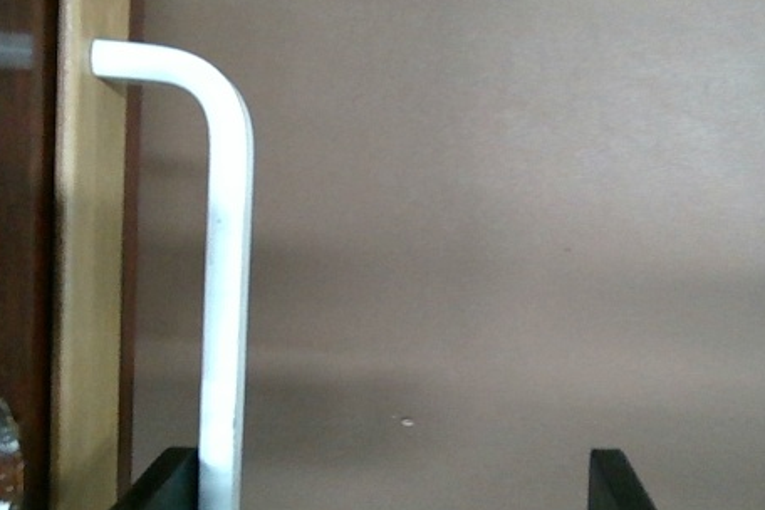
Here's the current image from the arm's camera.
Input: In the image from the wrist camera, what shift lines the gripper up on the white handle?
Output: left by 5.7 cm and up by 10.2 cm
